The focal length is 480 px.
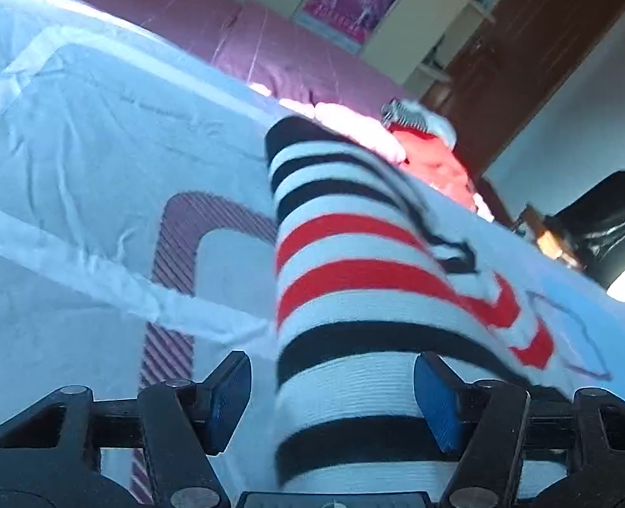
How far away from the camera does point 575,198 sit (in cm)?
294.0

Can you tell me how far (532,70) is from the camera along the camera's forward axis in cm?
319.3

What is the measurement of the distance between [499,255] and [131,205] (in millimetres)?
399

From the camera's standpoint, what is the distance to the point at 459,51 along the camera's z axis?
3.080 m

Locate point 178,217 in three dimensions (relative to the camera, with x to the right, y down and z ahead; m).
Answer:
(-0.076, -0.021, 0.267)

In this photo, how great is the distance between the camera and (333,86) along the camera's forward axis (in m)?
1.496

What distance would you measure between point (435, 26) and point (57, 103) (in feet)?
8.745

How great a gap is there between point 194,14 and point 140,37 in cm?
125.9

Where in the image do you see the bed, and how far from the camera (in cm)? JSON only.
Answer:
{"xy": [17, 254], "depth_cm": 18.2}

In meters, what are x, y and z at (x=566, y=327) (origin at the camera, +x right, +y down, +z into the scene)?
(0.283, 0.083, 0.482)

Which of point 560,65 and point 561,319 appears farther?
point 560,65

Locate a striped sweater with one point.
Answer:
(354, 266)

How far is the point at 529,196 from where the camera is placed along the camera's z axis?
3332 millimetres

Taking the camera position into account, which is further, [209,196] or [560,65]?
[560,65]

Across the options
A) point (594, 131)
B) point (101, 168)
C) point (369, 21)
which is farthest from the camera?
point (594, 131)

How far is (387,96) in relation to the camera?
181.3cm

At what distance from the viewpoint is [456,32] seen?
9.685 ft

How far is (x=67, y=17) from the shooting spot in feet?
1.118

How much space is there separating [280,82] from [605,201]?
2280mm
